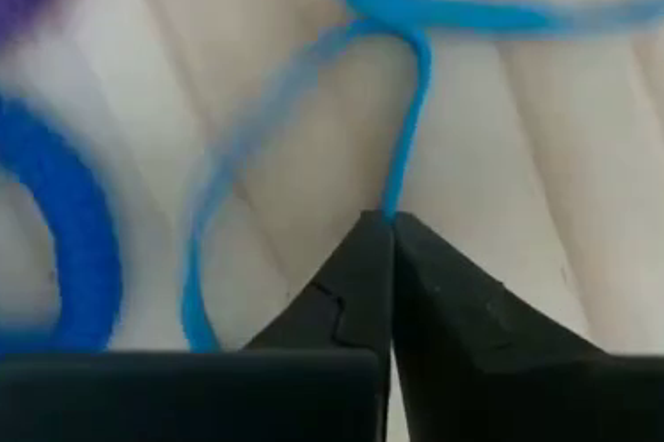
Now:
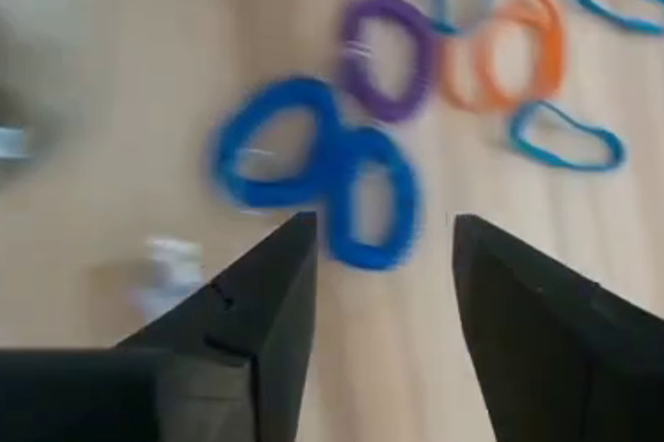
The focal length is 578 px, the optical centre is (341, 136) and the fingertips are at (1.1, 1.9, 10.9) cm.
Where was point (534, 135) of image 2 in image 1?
out of view
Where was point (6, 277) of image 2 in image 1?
out of view
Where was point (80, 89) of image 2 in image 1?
out of view
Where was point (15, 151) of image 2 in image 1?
out of view
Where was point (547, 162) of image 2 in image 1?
[489, 27]
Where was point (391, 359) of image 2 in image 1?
out of view
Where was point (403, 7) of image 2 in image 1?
out of view
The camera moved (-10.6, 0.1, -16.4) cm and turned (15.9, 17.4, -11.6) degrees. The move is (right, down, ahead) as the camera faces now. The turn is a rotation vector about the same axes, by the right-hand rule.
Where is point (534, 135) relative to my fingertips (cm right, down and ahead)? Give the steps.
Same point in image 1: out of view, so can't triangulate
Estimated depth ≈ 27.9 cm
Right of the camera = (x − centre x) × depth / focal length = (534 − 341) × 27.9 / 578 = 9.3 cm
Down from the camera = (y − centre y) × depth / focal length = (135 − 136) × 27.9 / 578 = 0.0 cm
From the fingertips = (right, down, depth) − fingertips = (9.3, 0.0, 27.9) − (1.1, 1.9, 10.9) = (8.2, -1.9, 17.0) cm
Would the fingertips close on that exact spot? no
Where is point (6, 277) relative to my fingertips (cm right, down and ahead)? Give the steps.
Same point in image 1: out of view, so can't triangulate
Estimated depth ≈ 18.5 cm
Right of the camera = (x − centre x) × depth / focal length = (6 − 341) × 18.5 / 578 = -10.7 cm
Down from the camera = (y − centre y) × depth / focal length = (277 − 136) × 18.5 / 578 = 4.5 cm
From the fingertips = (right, down, depth) − fingertips = (-10.7, 4.5, 18.5) − (1.1, 1.9, 10.9) = (-11.8, 2.6, 7.6) cm
Would the fingertips close on that exact spot? no
